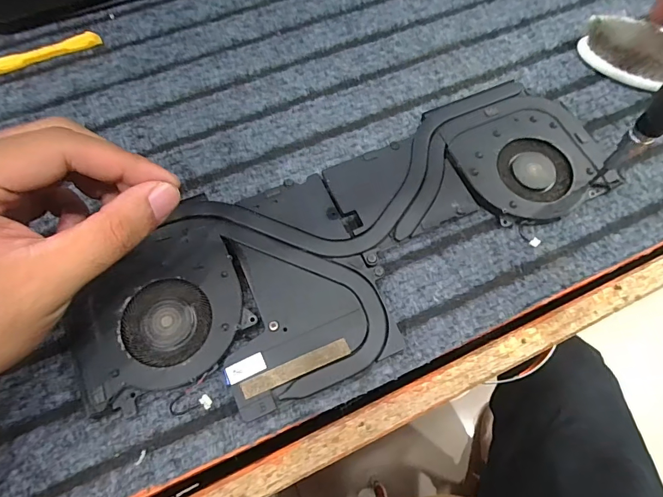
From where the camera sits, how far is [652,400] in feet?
3.12

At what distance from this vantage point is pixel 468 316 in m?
0.24

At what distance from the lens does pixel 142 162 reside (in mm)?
179

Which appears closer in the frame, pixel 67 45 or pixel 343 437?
pixel 343 437

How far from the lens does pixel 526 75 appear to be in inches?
12.35

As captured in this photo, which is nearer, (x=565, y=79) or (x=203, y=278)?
(x=203, y=278)

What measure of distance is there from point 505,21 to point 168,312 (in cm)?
33.9

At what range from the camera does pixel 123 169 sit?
0.17 metres

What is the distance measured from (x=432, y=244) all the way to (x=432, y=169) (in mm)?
51

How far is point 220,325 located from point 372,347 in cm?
8.5

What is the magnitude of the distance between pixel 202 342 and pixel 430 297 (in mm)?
134

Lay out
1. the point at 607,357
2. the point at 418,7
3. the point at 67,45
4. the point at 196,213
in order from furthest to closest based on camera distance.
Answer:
the point at 607,357 > the point at 418,7 > the point at 67,45 > the point at 196,213

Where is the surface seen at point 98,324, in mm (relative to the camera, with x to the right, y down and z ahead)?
(-127, 42, 219)

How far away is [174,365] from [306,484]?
784mm

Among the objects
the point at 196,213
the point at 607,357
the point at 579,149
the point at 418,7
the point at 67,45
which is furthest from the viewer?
the point at 607,357

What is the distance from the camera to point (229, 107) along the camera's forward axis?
11.65 inches

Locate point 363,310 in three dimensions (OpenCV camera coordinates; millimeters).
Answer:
(18, 35, 230)

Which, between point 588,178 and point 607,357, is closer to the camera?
point 588,178

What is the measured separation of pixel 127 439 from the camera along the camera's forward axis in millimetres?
209

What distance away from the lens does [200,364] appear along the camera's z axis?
8.53 inches

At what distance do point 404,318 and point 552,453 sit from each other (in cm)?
32.4

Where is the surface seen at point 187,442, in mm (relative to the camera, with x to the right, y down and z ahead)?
(-75, 101, 209)

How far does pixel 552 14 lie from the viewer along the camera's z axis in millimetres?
341
